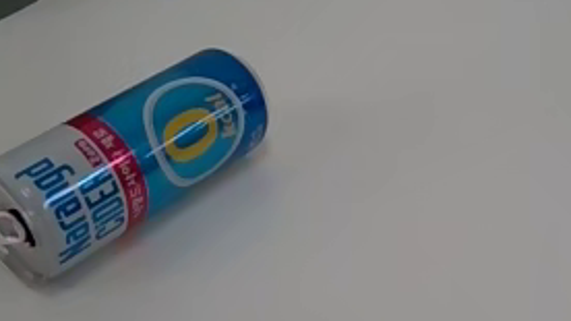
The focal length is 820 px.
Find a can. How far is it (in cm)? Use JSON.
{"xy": [65, 195], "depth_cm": 30.9}
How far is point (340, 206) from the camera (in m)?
0.365
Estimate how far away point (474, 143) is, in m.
0.399
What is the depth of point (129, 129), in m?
0.333
